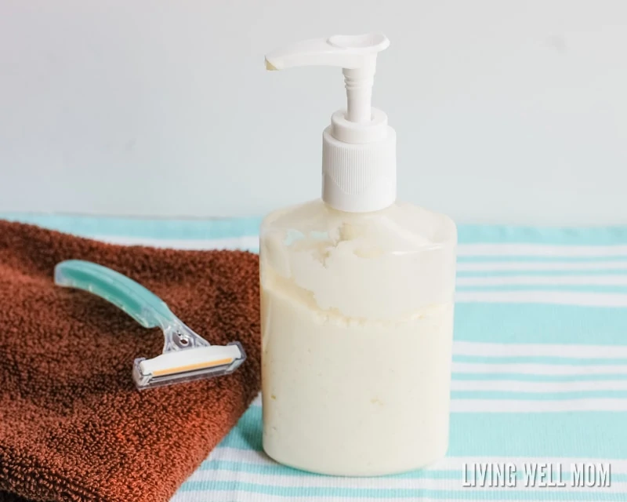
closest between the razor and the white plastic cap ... the white plastic cap
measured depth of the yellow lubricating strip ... 0.58 m
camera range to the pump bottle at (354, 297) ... 0.53 m
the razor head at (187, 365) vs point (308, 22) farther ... point (308, 22)
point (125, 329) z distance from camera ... 0.62 m
